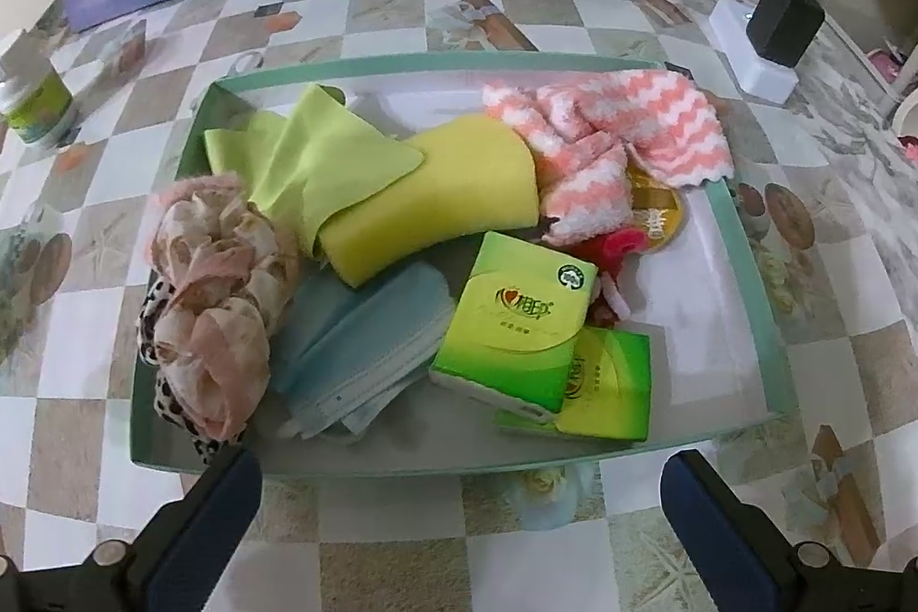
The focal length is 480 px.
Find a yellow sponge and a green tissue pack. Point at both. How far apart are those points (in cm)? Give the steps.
Yellow sponge: pixel (471, 182), depth: about 19.0 cm
Green tissue pack: pixel (507, 349), depth: about 16.6 cm
Difference in the image plane: about 6.6 cm
Depth difference = 19.0 - 16.6 = 2.4 cm
Straight-line distance = sqrt(difference in the image plane^2 + depth difference^2) = sqrt(6.6^2 + 2.4^2) = 7.0 cm
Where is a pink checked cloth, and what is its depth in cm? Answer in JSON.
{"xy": [580, 130], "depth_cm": 21.1}
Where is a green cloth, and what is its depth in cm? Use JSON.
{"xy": [315, 161], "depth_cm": 22.6}
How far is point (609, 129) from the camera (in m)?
0.22
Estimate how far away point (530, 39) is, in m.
0.31
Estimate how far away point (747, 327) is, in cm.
21.3
